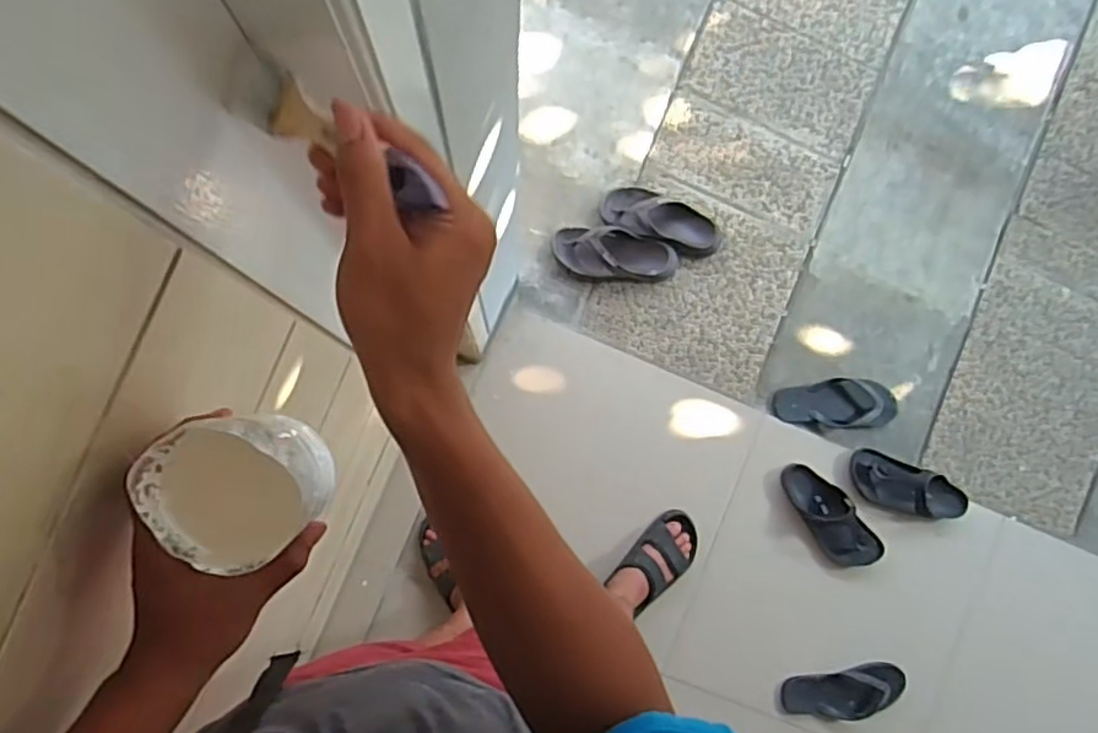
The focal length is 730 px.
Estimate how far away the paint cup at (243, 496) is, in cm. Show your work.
Endpoints: (125, 487), (336, 487)
Actual size ≈ 12.7 cm
Apparent size = 336 - 125 = 211 px
Depth = focal length * actual size / apparent size = 730 * 12.7 / 211 = 43.9 cm
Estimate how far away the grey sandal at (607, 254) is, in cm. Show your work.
Endpoints: (552, 254), (679, 256)
Actual size ≈ 26.9 cm
Apparent size = sqrt((679 - 552)^2 + (256 - 254)^2) = 127 px
Depth = focal length * actual size / apparent size = 730 * 26.9 / 127 = 154.6 cm
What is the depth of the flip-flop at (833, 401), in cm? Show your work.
Endpoints: (769, 410), (897, 400)
Actual size ≈ 28.1 cm
Apparent size = sqrt((897 - 769)^2 + (410 - 400)^2) = 128 px
Depth = focal length * actual size / apparent size = 730 * 28.1 / 128 = 160.3 cm
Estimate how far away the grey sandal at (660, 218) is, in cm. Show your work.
Endpoints: (604, 197), (720, 244)
Actual size ≈ 26.7 cm
Apparent size = sqrt((720 - 604)^2 + (244 - 197)^2) = 125 px
Depth = focal length * actual size / apparent size = 730 * 26.7 / 125 = 155.9 cm
